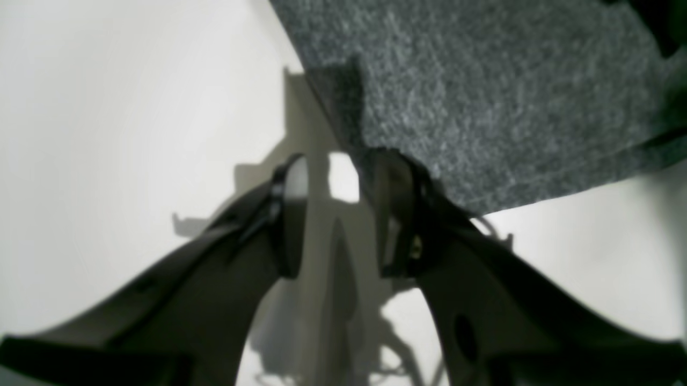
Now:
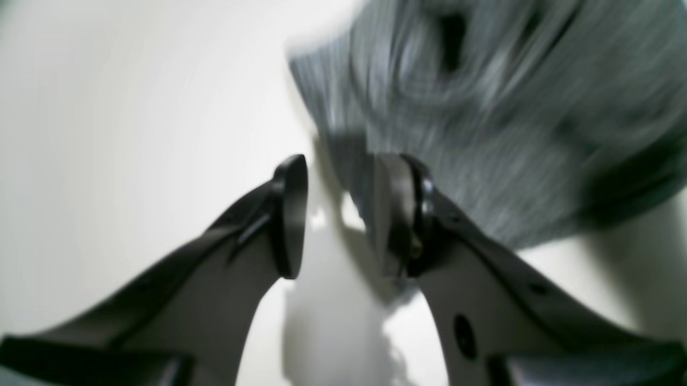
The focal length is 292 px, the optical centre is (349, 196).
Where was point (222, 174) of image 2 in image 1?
[147, 96]
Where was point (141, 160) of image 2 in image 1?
[36, 78]
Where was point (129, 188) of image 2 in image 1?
[26, 119]
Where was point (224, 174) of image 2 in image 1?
[149, 96]
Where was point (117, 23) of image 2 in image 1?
out of view
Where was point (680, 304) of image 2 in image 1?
out of view
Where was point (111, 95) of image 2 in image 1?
out of view
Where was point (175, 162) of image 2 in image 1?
[80, 79]
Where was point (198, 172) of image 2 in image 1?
[115, 95]
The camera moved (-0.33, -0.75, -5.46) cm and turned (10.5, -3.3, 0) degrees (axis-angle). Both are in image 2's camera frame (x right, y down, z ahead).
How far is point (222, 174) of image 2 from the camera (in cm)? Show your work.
Match in image 1: (147, 96)
Lens distortion: small
Corrected for the turn = (147, 96) rotated by (-10.5, 3.3, 0) degrees = (179, 155)
Disparity in x = 179 - 222 = -43 px
Pixels from centre = 179 - 349 = -170 px
Depth = (focal length · move right - pixels from centre · move ahead) / disparity = (292 · (-0.33) - (-170) · (-5.46)) / (-43) = (-96.36 - 928.2) / (-43) = -1024.56 / (-43) = 23.8 cm
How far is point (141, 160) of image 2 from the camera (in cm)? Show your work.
Match in image 1: (36, 78)
Lens distortion: too large to triangulate
Estimated depth ≈ 25.3 cm
